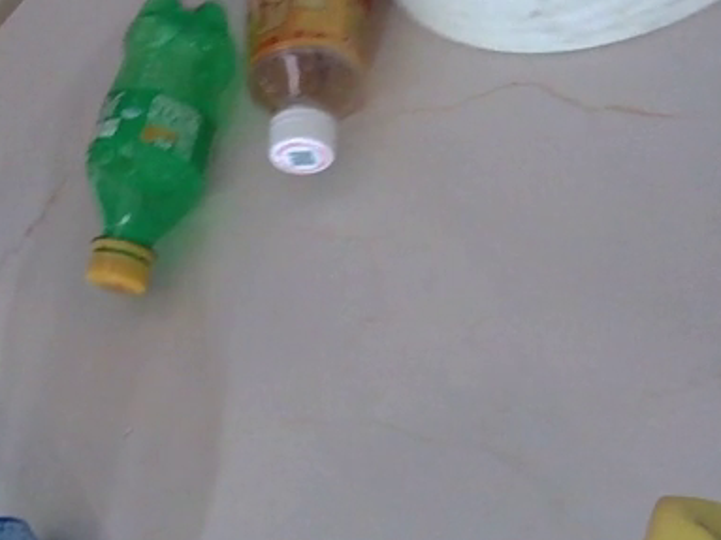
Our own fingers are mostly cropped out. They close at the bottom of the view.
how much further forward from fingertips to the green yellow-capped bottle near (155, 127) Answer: About 28.1cm
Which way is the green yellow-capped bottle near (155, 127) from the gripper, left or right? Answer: Left
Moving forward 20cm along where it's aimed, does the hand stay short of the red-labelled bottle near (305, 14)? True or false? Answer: True
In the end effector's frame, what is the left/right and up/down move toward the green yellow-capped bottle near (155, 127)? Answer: Left by 7.0cm, then down by 2.8cm
